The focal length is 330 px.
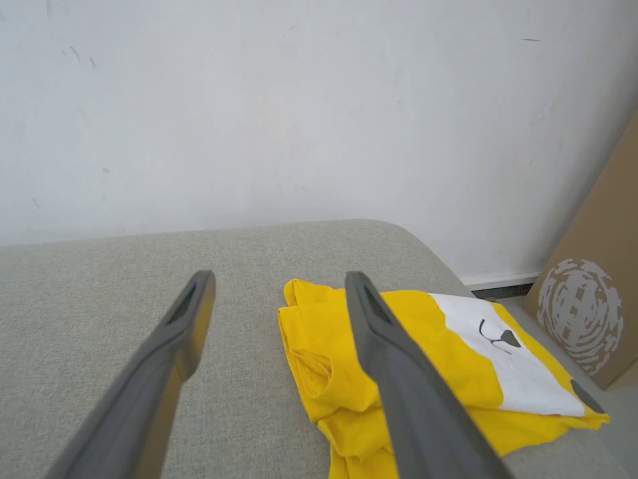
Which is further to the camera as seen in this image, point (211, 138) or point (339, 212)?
point (339, 212)

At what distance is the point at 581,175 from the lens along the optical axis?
72.2 cm

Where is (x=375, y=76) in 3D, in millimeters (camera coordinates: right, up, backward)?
(84, 247, -502)

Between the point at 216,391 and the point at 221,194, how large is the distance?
37.7 cm

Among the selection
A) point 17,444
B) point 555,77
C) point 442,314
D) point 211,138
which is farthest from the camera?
point 555,77

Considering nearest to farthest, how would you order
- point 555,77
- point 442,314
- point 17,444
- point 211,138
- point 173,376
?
1. point 173,376
2. point 17,444
3. point 442,314
4. point 211,138
5. point 555,77

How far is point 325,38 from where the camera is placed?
45.5 centimetres

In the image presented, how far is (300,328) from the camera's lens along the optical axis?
26.2 cm

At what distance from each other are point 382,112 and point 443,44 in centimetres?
12.5

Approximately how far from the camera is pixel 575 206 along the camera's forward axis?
2.524 feet

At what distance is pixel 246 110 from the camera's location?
1.575 feet

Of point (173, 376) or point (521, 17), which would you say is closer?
point (173, 376)

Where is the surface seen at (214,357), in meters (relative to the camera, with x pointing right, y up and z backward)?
(-0.084, -0.095, -0.256)

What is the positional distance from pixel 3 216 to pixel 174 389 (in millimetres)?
625

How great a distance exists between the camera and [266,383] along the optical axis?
24.4cm

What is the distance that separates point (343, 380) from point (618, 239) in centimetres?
68.3

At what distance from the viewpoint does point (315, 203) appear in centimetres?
60.1

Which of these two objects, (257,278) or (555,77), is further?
(555,77)

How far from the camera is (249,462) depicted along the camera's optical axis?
20.0 cm

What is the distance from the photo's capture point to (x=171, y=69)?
424mm

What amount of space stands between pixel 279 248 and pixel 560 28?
0.56 metres

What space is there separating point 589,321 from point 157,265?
0.80 meters

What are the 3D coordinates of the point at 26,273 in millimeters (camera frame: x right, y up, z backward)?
(-321, -37, -319)
